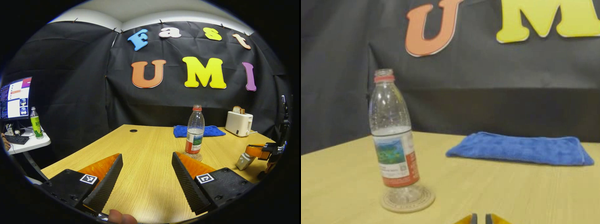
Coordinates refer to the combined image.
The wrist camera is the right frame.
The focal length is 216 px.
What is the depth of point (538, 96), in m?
0.668
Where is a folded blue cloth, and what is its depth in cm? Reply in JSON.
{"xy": [521, 149], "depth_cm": 53.8}
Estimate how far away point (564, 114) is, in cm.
64.5
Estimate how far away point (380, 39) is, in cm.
101.8
